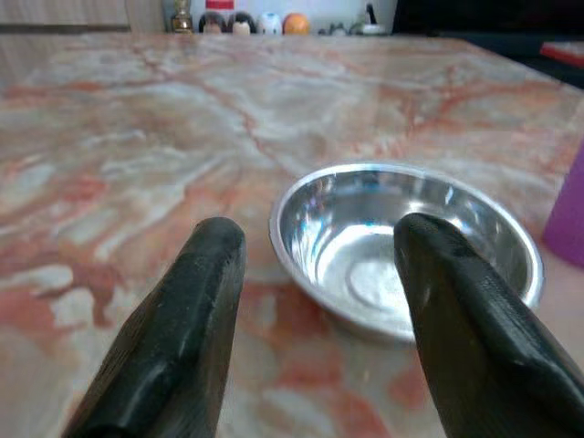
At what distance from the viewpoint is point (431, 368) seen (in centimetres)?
7.7

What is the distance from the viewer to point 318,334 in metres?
0.205

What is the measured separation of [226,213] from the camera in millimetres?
289

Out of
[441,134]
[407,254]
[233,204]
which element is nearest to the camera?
[407,254]

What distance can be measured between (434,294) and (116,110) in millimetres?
468

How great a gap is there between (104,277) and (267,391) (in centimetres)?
12.9

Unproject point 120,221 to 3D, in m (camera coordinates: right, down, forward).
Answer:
(-0.132, 0.002, 0.275)

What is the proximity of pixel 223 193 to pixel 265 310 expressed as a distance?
5.07 inches

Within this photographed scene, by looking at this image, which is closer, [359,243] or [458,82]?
[359,243]

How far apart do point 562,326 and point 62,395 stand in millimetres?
273

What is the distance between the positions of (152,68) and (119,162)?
0.314 meters

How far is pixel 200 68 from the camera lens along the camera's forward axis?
1.965 feet

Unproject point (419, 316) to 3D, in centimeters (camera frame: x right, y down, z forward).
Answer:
(2.9, 2.3, 8.6)

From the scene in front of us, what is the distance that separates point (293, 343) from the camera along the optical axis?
19.9 cm

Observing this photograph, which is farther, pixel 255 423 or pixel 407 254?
pixel 255 423

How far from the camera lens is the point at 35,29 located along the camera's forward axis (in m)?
0.846

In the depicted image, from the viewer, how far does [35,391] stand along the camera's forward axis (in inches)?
6.81

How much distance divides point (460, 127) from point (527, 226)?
202 millimetres

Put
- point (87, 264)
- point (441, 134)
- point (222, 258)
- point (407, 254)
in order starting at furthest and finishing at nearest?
point (441, 134), point (87, 264), point (407, 254), point (222, 258)

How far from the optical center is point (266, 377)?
18.3cm

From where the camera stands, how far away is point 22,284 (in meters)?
0.224

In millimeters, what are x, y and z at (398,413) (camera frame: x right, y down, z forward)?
(49, 92, 173)

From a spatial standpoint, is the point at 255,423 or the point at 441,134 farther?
the point at 441,134
